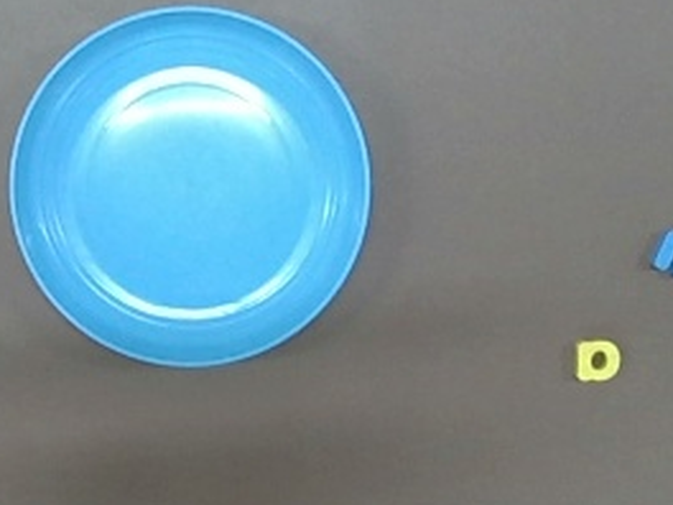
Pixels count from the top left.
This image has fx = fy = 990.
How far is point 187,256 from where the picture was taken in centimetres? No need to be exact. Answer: 56 centimetres
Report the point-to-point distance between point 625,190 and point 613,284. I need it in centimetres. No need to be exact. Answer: 6 centimetres
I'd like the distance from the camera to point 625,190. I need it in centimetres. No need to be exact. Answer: 59 centimetres
